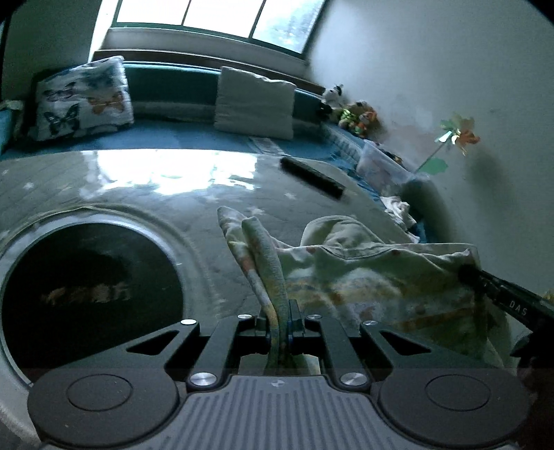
Question: Find the pale patterned garment and give the pixel. It may not be in the frame, in which case answer skip.
Answer: column 364, row 273

Question: How far away from the viewer does pixel column 132, row 209 sit?
Answer: 0.32 meters

